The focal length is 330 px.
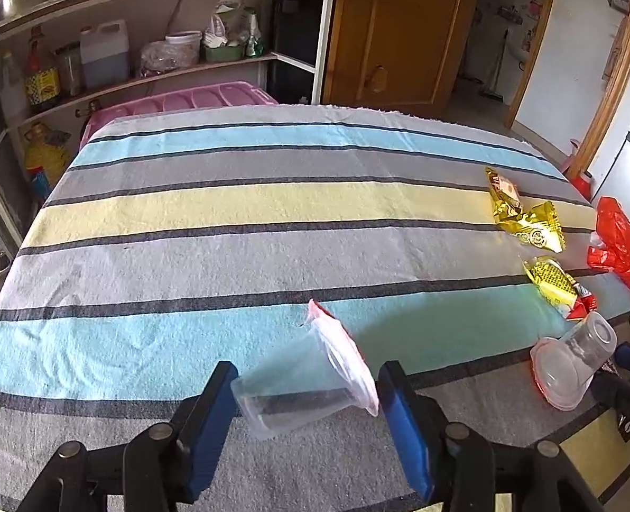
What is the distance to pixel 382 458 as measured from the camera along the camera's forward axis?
0.350 feet

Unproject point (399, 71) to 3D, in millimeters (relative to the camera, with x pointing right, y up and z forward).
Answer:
(356, 785, 1183)

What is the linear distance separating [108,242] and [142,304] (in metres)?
0.058

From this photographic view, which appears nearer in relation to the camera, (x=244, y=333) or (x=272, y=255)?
(x=244, y=333)

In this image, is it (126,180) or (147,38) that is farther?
(147,38)

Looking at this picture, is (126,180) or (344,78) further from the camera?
(344,78)

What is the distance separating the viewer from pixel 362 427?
115 millimetres

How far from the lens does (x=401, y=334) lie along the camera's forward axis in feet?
0.486

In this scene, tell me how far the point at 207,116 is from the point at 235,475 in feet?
1.020

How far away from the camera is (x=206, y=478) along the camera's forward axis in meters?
0.066

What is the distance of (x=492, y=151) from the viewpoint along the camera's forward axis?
33.7 cm

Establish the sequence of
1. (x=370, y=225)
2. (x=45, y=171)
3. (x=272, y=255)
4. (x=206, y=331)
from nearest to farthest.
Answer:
1. (x=206, y=331)
2. (x=272, y=255)
3. (x=370, y=225)
4. (x=45, y=171)

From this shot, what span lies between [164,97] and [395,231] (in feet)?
3.139

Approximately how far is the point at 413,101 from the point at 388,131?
125.3 centimetres

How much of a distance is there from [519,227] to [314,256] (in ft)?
0.485

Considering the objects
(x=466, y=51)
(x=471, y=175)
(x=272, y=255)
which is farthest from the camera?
(x=466, y=51)

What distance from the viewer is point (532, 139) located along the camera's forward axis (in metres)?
2.048

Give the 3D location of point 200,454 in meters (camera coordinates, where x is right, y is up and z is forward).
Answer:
(-0.029, -0.049, 0.067)

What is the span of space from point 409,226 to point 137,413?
18.6 cm

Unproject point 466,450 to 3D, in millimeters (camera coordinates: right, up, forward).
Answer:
(38, -47, 62)

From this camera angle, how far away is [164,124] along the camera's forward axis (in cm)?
28.2

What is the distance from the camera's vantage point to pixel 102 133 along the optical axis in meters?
0.270

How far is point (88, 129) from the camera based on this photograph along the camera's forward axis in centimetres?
68.5
